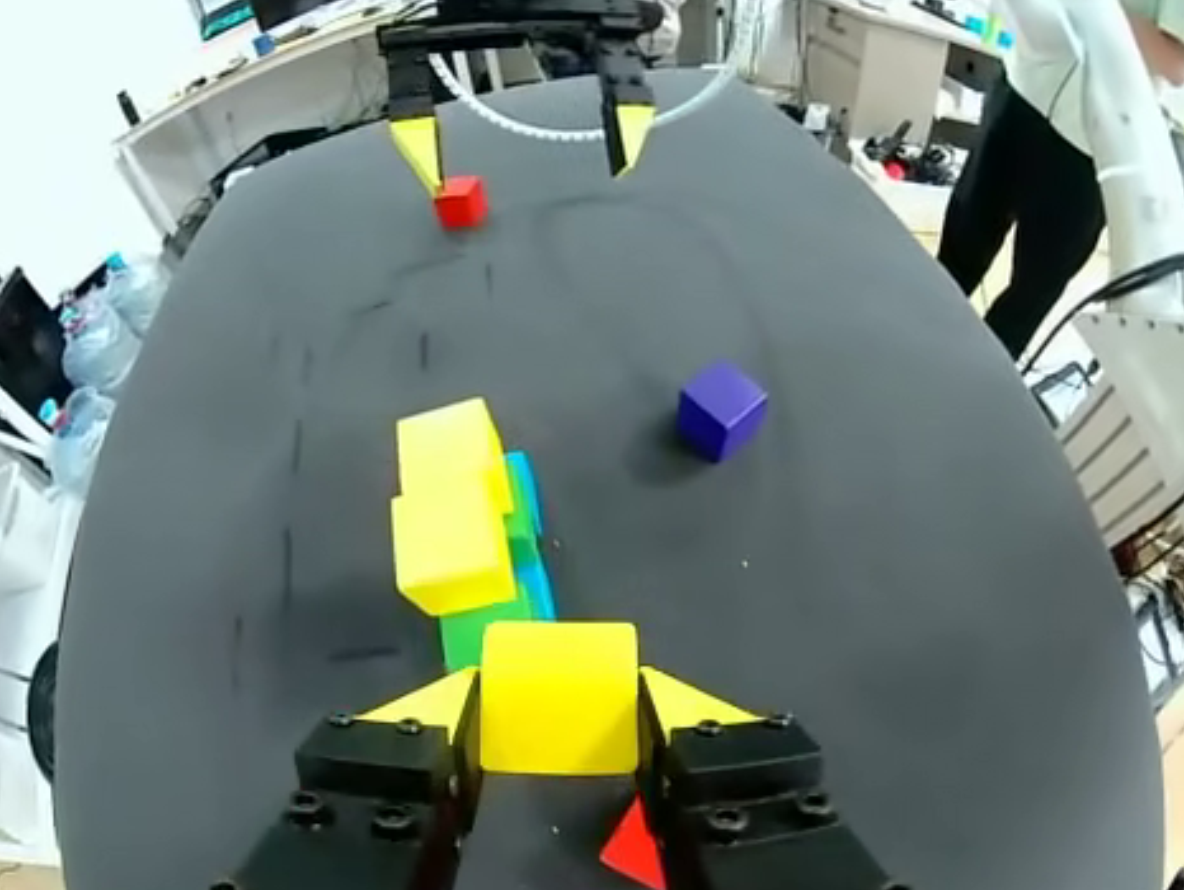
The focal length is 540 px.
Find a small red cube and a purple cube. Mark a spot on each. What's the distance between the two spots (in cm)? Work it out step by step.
Small red cube: at (463, 207), depth ≈ 36.8 cm
Purple cube: at (722, 403), depth ≈ 23.7 cm
Gap across the image ≈ 22.5 cm
Depth gap = 36.8 - 23.7 = 13.1 cm
Total distance = sqrt(gap across the image^2 + depth gap^2) = sqrt(22.5^2 + 13.1^2) = 26.0 cm
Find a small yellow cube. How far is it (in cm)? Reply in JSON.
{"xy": [445, 446], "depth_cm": 16.8}
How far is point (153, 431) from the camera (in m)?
0.325
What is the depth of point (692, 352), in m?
0.293
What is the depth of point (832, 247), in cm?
33.1
